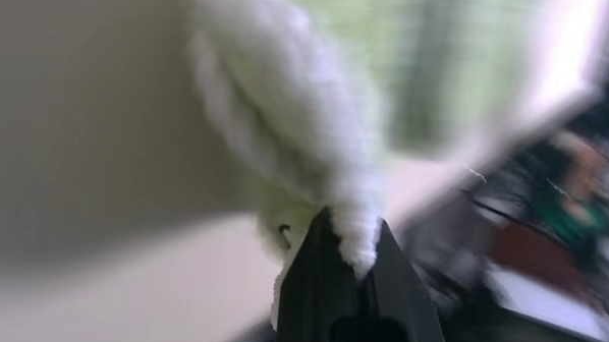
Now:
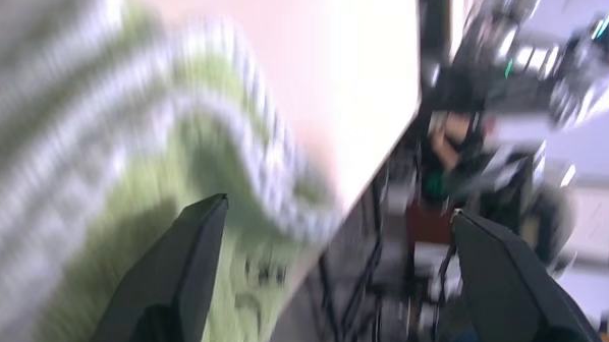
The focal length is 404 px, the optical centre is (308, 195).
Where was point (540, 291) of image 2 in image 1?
on the gripper
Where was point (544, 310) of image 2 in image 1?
on the gripper
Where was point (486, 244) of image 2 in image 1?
on the gripper
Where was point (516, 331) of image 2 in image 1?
on the gripper
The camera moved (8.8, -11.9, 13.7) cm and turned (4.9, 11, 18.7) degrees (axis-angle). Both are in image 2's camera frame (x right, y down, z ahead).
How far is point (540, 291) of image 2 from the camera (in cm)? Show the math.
Same point in image 1: it moves with the camera, so can't triangulate
Depth: about 8.2 cm
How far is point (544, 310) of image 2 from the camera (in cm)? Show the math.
Same point in image 1: it moves with the camera, so can't triangulate
Depth: about 7.8 cm
